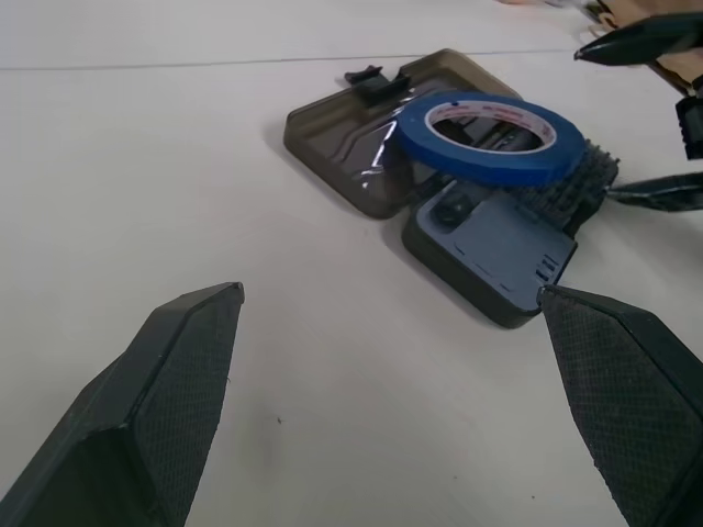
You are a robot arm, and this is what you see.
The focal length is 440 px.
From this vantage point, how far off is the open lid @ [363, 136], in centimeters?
25.8 cm.
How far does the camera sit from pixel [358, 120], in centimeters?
26.8 cm, roughly.
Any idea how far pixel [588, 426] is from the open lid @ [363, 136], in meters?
About 0.211 m, straight-line.
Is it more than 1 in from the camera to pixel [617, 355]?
yep
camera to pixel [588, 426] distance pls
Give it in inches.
3.2 in from the camera.
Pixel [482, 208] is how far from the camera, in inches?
Pixel [482, 208] sits about 9.3 in away.
